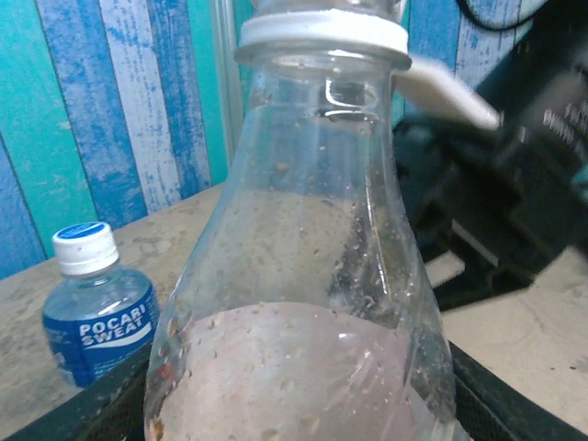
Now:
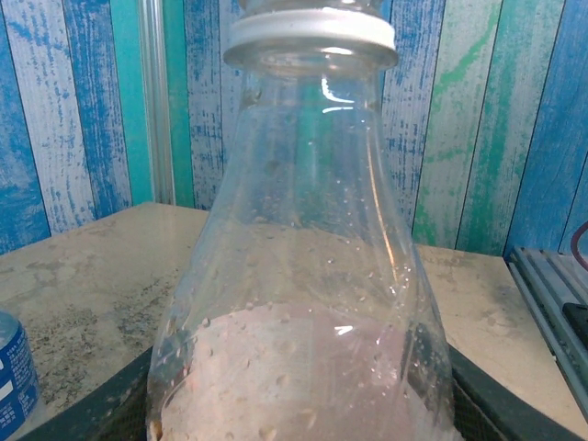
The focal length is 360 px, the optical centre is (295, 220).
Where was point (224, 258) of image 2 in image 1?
moved
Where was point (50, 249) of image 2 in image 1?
[149, 225]
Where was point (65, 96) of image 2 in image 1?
[153, 89]
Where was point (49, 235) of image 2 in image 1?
[146, 214]
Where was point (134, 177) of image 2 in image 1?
[213, 160]
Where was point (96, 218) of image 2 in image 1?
[182, 198]
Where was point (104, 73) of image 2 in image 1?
[183, 64]
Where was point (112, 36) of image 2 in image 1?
[189, 28]
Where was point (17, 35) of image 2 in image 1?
[114, 38]
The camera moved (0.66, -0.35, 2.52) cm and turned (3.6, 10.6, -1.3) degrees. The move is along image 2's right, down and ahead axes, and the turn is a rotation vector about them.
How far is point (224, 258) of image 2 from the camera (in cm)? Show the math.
Match in image 1: it moved, so can't triangulate
Estimated depth ≈ 7.4 cm
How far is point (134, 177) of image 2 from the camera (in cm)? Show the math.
Match in image 1: (213, 160)
Lens distortion: small
Corrected for the turn = (213, 160) rotated by (-3.6, -10.6, 1.3) degrees = (141, 177)
Parallax in x = 141 - 134 = 7 px, too small to triangulate
Estimated depth ≈ 76.4 cm
